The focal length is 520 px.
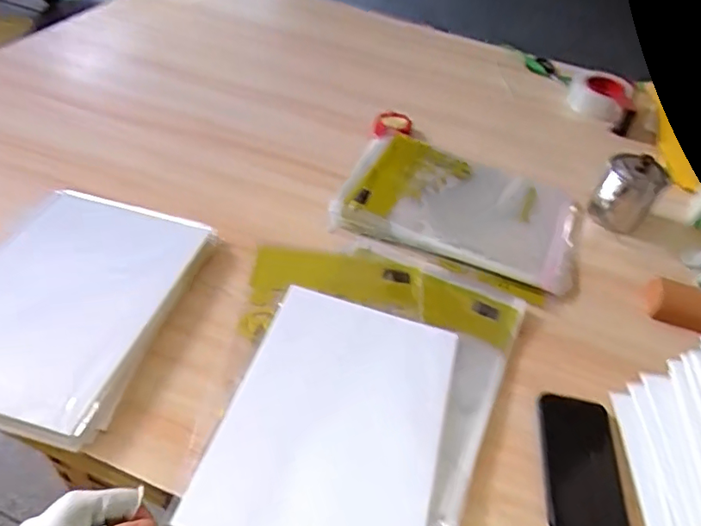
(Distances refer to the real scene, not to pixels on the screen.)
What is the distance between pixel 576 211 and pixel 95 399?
0.695 m

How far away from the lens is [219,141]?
2.745 feet

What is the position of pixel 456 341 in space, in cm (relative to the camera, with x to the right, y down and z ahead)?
(12.4, 9.1, 61.1)

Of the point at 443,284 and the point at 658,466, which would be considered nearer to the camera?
the point at 658,466

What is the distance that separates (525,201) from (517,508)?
0.455m

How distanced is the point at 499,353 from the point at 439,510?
0.676ft

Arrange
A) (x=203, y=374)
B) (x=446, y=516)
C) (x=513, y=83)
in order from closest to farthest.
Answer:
1. (x=446, y=516)
2. (x=203, y=374)
3. (x=513, y=83)

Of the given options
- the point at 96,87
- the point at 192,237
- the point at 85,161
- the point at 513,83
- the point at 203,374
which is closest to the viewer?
the point at 203,374

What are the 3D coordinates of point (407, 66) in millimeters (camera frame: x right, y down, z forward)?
(113, -386, 1033)

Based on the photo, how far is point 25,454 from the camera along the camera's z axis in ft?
4.054

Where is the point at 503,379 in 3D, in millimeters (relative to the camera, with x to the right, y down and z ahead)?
(172, 131, 589)

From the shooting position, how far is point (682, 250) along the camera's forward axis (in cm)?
78.2

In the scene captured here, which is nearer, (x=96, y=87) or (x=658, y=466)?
(x=658, y=466)

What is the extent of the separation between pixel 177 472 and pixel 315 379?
156 millimetres

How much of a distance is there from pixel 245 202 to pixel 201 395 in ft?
1.117

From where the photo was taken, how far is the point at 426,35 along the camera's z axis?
106.1cm

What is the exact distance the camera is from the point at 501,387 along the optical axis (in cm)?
58.2

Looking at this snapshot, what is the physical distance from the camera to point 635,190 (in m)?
0.750

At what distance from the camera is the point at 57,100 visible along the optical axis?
839 millimetres

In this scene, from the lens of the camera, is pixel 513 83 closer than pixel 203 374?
No

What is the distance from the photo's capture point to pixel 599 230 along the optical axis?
788mm

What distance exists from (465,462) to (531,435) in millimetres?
88

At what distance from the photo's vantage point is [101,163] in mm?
781
